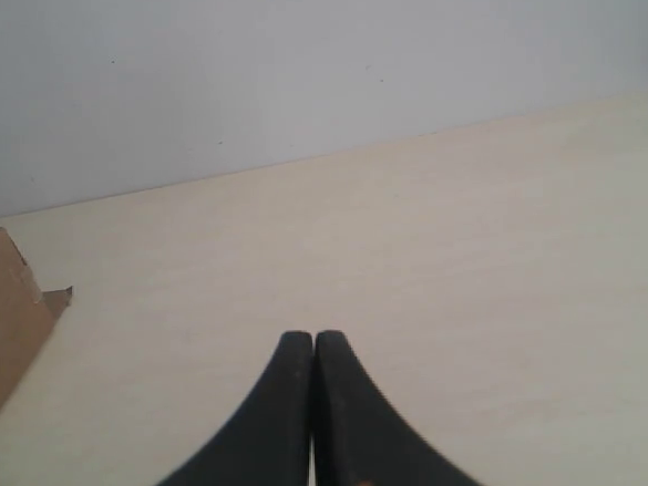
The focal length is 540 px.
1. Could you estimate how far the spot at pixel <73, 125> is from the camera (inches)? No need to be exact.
about 24 inches
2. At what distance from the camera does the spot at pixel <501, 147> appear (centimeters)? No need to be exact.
about 59 centimeters
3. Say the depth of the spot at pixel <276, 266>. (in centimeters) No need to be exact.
about 49 centimeters
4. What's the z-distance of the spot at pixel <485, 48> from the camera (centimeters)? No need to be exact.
about 60 centimeters
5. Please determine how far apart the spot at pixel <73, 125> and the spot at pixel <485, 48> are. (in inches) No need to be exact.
about 19 inches
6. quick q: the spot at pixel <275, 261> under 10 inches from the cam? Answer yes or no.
no
